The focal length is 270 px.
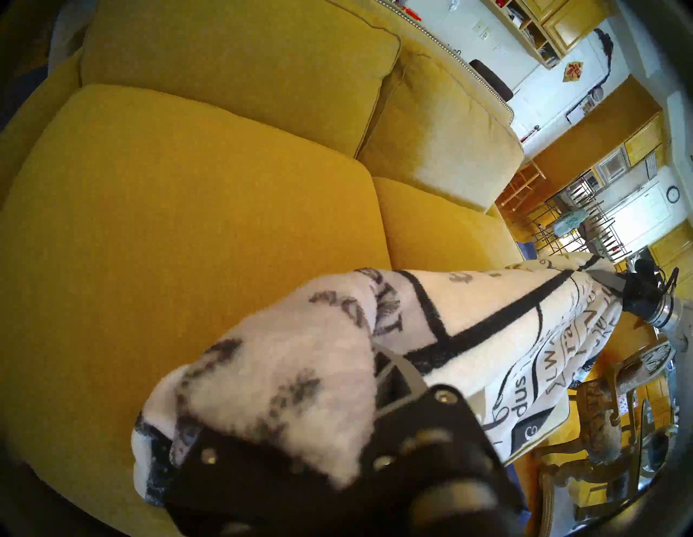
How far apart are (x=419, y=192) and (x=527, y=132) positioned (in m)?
3.19

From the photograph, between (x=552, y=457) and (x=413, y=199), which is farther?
(x=552, y=457)

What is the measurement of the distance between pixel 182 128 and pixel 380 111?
47.1 cm

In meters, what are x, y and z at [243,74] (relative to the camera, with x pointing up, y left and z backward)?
(0.355, 0.188, -0.430)

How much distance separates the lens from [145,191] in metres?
0.27

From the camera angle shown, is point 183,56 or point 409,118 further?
point 409,118

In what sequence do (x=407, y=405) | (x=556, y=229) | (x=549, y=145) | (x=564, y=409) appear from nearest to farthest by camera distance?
(x=407, y=405), (x=564, y=409), (x=556, y=229), (x=549, y=145)

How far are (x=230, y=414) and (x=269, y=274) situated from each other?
0.25 m

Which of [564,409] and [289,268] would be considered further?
[564,409]

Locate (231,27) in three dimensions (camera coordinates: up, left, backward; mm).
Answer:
(424, 202, -375)

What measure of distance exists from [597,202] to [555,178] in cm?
59.6

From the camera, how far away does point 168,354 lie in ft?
0.71

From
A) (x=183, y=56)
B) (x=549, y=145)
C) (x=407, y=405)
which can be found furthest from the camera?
(x=549, y=145)

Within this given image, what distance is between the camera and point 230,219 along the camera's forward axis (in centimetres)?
31.8

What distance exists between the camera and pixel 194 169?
1.049 feet

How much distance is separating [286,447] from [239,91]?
566 millimetres

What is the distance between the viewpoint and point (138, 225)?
25.1 centimetres

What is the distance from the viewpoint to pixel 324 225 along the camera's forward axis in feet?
1.35

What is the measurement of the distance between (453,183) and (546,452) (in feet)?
5.72

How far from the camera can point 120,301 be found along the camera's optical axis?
0.21 metres

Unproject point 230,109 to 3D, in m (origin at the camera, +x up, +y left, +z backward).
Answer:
(0.301, 0.218, -0.456)

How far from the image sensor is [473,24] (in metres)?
1.69

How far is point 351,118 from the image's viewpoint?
0.58 metres
